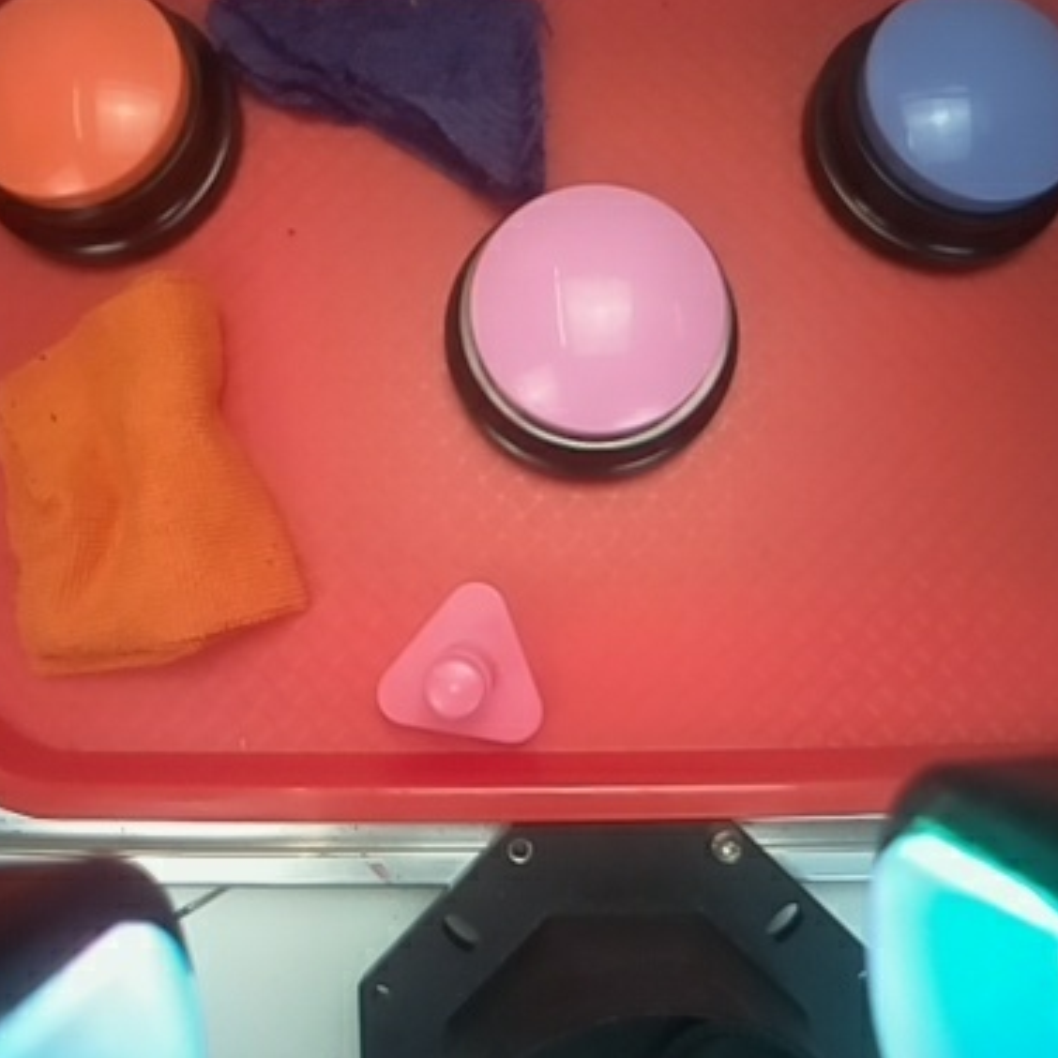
Please check if the pink button at (595, 313)'s width goes beyond 170 millimeters. Yes or no? Answer: No
I'd like to know the distance between the pink peg at (460, 671) and the pink button at (595, 313). Give it in mm. Digits only. Answer: 107
Work out how far the pink peg is from the camera's viewpoint. Give it in mm. Digits only. Answer: 268
Please compute the straight-line distance between the purple rag at (409, 60) and the lavender button at (972, 97). Give it in mm. Digits only. Answer: 166
